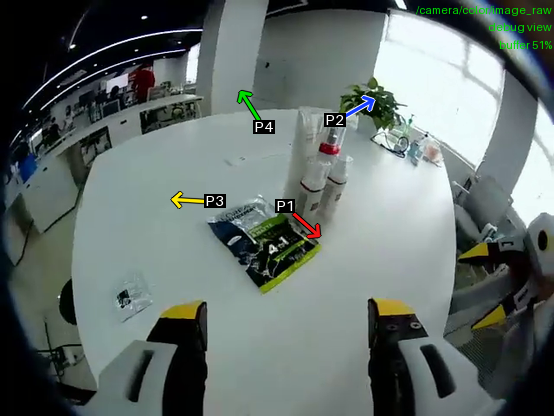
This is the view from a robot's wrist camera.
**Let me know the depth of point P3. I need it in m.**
0.315

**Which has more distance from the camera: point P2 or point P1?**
point P2

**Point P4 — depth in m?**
2.139

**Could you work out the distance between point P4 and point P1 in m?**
2.719

